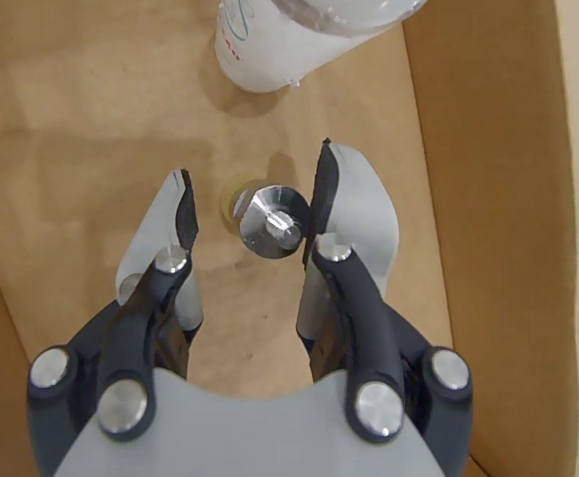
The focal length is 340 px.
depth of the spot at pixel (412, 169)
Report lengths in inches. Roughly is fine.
7 in.
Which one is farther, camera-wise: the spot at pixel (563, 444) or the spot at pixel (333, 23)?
The spot at pixel (563, 444).
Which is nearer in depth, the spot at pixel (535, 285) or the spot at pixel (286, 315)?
The spot at pixel (535, 285).
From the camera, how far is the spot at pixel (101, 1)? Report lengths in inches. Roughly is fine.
5 in.
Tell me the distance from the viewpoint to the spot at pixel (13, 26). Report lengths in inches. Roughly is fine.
4 in.
